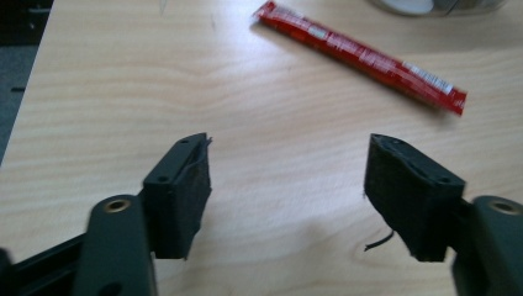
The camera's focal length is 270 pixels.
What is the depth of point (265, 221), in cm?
12.5
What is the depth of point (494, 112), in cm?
18.3
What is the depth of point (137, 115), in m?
0.146
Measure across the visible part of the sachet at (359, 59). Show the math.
Physical span ≈ 1.9 cm
Edges: (355, 68), (366, 45)
Span in the image = √((366 - 355)² + (68 - 45)²) = 25 px
